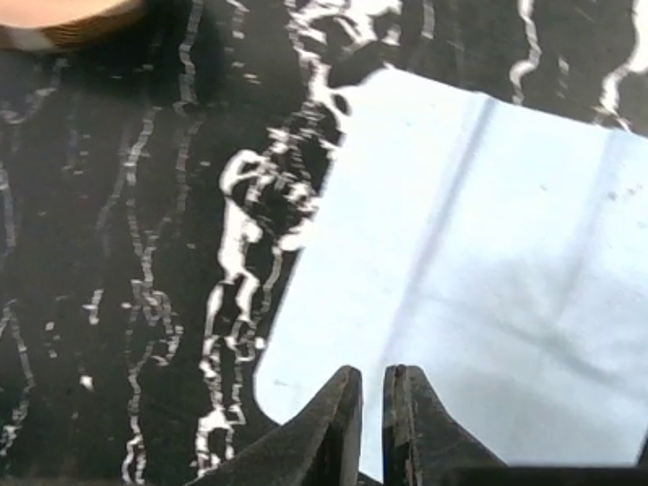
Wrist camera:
The lateral move that lines the hand up with the light blue cloth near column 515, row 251 is 44 mm to the right.
The distance between the camera and the light blue cloth comes out to 205 mm.
